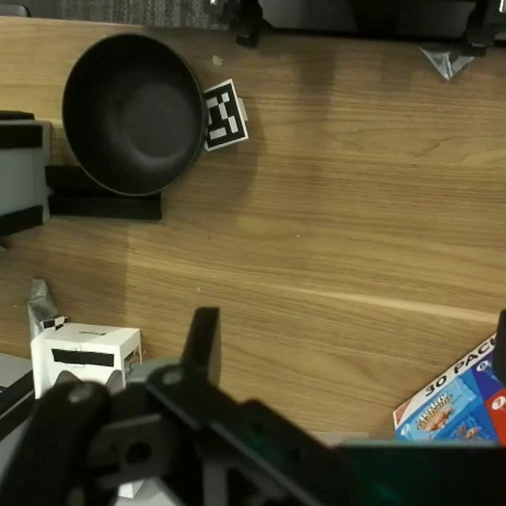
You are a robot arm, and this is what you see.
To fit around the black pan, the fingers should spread 17.0 cm.
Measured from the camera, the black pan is 62.9 cm away.
